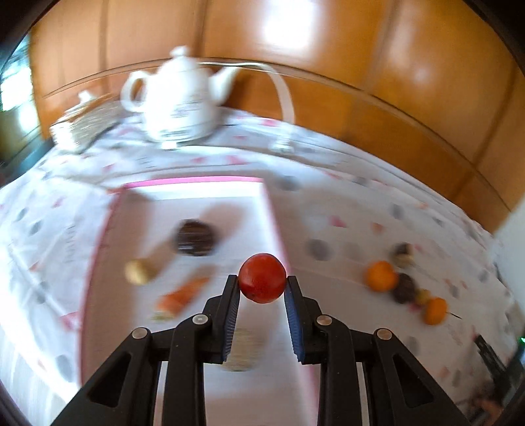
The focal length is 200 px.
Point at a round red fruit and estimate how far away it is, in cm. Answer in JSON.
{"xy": [262, 278], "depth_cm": 10.7}
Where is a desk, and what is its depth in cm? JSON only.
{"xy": [344, 183], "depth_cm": 30.9}
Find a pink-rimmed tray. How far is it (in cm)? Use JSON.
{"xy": [249, 218], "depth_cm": 24.1}
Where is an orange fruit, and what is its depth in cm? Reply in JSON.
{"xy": [380, 276], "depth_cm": 19.4}
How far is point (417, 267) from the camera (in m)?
0.250
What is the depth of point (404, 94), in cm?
27.2
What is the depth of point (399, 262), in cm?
23.7
